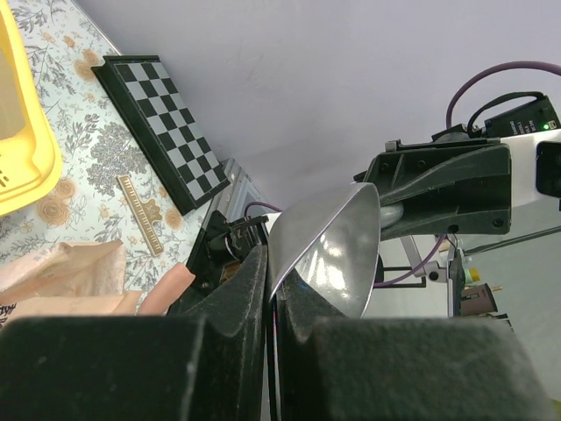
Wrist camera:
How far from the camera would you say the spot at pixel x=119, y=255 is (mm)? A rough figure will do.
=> Somewhere near 334mm.
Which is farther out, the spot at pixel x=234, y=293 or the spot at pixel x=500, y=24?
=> I think the spot at pixel x=500, y=24.
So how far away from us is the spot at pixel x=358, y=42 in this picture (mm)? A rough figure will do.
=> It's 666mm away.
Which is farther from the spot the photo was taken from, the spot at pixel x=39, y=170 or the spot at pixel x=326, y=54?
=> The spot at pixel x=326, y=54 is farther.
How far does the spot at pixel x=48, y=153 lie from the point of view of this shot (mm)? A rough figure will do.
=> Its depth is about 389mm.
